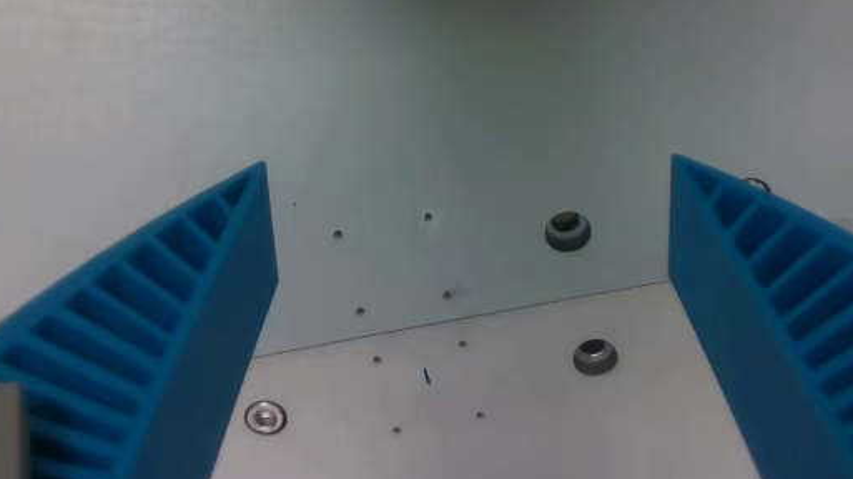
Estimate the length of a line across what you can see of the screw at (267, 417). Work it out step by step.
Actual size ≈ 1.8 cm
Endpoints: (245, 417), (286, 417)
Size in pixels = 286 - 245 = 41 px
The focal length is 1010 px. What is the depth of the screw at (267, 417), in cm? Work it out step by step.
Depth = focal length · actual size / size in pixels = 1010 · 1.8 / 41 = 44.3 cm
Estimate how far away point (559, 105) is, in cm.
38.0
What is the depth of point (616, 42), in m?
0.370
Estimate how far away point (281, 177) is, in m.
0.390
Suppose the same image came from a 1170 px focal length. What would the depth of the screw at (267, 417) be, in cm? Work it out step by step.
Depth = focal length · actual size / size in pixels = 1170 · 1.8 / 41 = 51.4 cm
